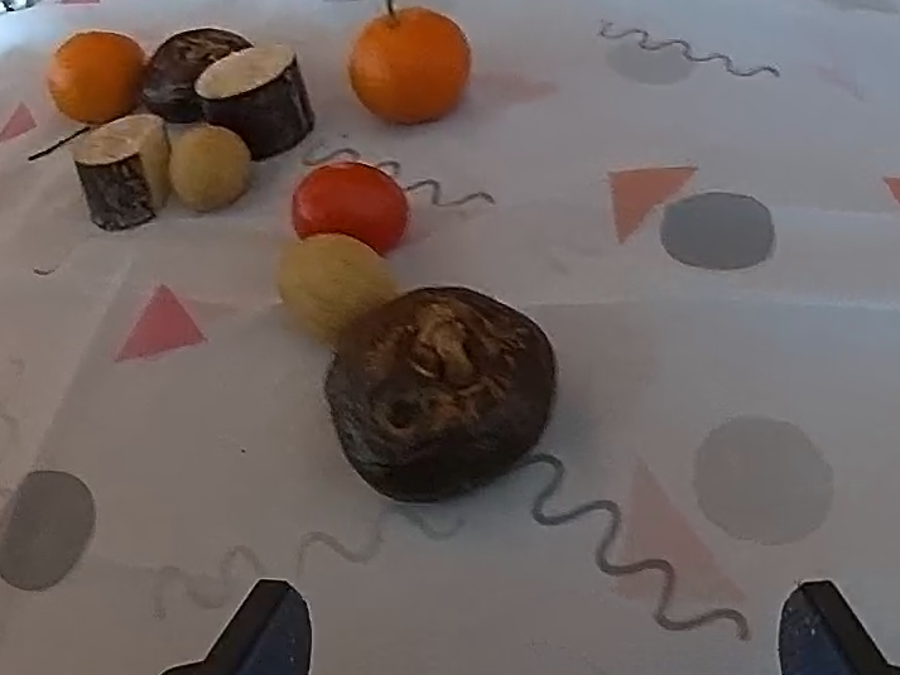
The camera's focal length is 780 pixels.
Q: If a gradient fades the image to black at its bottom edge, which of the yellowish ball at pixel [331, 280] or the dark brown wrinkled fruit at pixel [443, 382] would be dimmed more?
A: The dark brown wrinkled fruit.
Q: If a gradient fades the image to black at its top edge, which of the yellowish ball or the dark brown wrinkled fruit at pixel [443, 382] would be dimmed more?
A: The yellowish ball.
